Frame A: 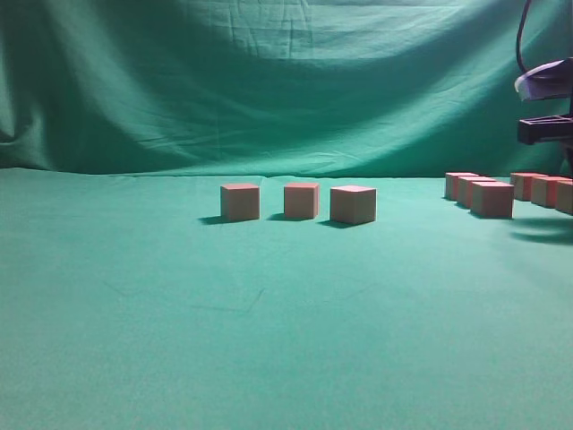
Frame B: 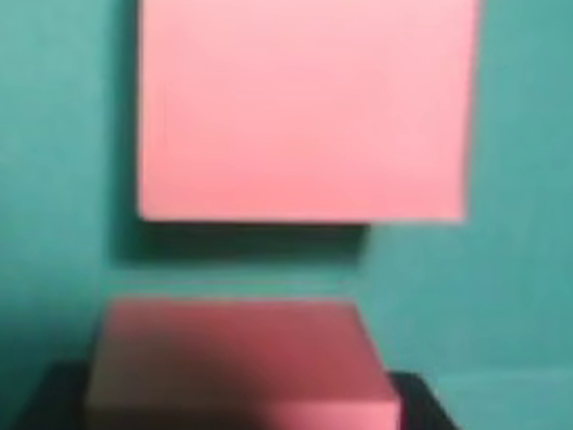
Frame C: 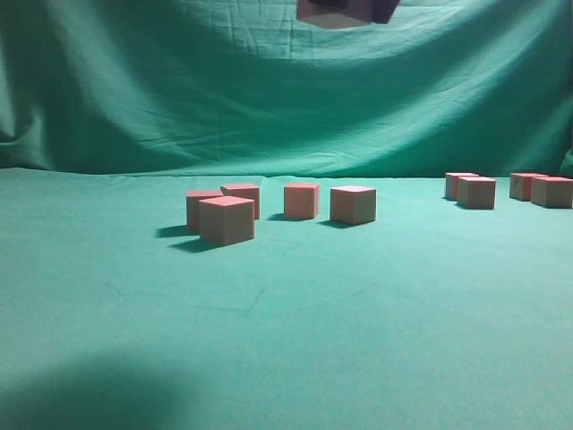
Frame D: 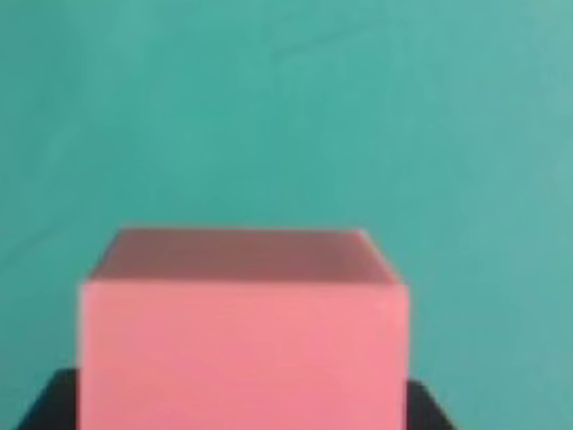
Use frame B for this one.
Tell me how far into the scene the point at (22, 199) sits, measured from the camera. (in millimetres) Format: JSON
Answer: {"result_mm": 119}
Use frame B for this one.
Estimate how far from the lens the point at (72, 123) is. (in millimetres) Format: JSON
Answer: {"result_mm": 117}
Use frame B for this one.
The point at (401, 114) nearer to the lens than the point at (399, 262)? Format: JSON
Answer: {"result": true}
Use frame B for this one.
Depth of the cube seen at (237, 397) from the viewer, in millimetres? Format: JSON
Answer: {"result_mm": 97}
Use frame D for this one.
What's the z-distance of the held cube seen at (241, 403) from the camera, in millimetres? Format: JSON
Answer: {"result_mm": 96}
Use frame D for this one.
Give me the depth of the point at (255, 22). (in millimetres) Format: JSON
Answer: {"result_mm": 259}
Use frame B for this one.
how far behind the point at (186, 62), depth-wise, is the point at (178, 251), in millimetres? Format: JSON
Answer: {"result_mm": 34}
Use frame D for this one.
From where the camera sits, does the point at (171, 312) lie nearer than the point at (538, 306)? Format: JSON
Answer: {"result": true}
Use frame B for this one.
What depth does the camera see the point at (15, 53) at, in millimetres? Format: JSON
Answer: {"result_mm": 114}
